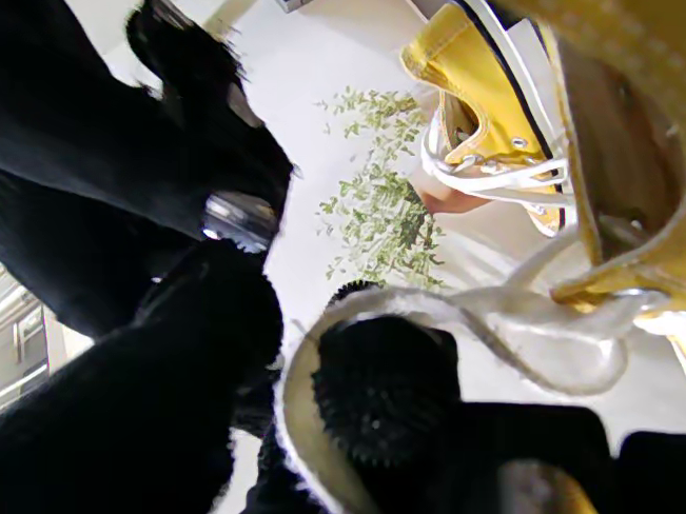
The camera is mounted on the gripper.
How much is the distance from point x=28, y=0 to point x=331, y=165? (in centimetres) 45.2 centimetres.
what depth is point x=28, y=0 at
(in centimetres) 15.3 centimetres.
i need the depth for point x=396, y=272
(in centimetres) 52.4 centimetres.
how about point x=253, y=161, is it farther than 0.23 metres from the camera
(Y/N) N.
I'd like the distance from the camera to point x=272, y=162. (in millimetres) 168 millimetres.
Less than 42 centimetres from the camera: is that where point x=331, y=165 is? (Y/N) N.
